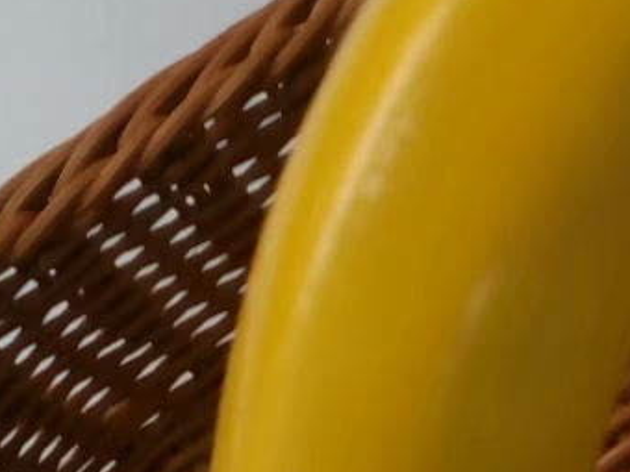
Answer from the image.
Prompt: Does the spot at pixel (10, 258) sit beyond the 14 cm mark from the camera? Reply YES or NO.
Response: YES

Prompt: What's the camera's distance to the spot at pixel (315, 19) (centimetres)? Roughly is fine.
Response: Roughly 19 cm from the viewpoint.

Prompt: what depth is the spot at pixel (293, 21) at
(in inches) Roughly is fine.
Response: Somewhere near 8 in.

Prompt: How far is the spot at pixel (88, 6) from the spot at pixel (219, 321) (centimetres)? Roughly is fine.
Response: Straight line: 10 cm.

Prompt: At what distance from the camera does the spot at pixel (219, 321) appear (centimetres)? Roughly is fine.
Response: Maybe 22 cm.

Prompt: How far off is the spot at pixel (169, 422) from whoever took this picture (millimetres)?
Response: 227 mm or so.

